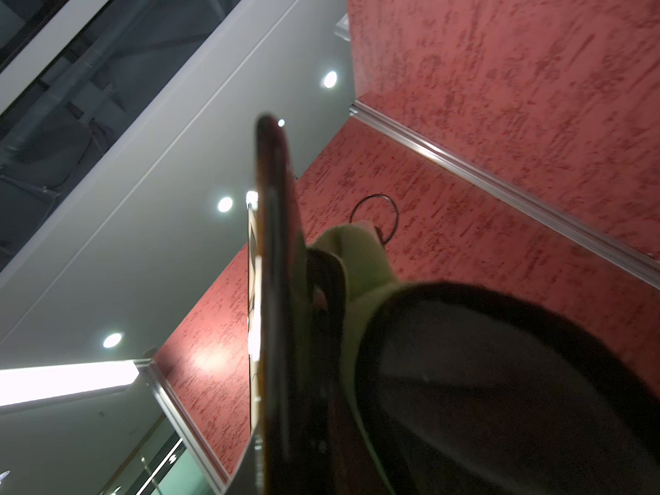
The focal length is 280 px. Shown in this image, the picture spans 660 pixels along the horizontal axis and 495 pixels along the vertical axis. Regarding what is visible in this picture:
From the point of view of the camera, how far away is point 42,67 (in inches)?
38.28

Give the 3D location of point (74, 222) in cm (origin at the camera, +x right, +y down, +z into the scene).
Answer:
(-143.6, -13.0, 141.0)

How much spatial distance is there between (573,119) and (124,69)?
2.081 metres

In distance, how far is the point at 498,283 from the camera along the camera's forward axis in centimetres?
74.7

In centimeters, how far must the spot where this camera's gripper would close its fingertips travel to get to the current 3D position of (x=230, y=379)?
79.8

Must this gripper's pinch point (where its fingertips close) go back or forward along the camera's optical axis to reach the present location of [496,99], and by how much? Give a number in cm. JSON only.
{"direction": "forward", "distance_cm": 51.9}

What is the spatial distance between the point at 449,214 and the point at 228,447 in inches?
33.34

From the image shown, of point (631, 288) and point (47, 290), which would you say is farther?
point (47, 290)

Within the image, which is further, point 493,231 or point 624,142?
point 493,231

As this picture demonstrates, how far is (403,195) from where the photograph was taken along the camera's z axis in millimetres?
851

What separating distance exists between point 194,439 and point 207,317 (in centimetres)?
30.2

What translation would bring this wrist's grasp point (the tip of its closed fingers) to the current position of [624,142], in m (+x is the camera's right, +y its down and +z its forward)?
(0.511, -0.220, 0.438)

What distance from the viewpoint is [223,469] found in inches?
28.06

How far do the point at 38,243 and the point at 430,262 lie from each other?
1.910 m

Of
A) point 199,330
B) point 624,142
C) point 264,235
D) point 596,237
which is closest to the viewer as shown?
point 264,235

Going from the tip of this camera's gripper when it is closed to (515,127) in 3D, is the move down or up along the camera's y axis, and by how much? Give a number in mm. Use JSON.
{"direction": "up", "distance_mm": 293}

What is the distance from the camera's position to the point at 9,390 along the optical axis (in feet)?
1.470

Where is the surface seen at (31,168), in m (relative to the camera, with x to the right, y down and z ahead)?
(-1.650, -0.408, 1.358)

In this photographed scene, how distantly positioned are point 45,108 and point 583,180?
209.6cm

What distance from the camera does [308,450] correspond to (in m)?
0.069

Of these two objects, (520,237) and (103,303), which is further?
(103,303)

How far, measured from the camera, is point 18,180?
133.6 centimetres

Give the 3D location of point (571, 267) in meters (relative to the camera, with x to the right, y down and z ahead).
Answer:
(0.574, 0.044, 0.733)

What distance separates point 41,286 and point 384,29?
2.081 m

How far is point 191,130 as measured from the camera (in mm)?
1666

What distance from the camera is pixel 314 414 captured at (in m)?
0.080

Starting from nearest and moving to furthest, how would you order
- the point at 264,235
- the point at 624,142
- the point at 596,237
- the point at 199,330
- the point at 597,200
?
the point at 264,235 → the point at 624,142 → the point at 597,200 → the point at 596,237 → the point at 199,330
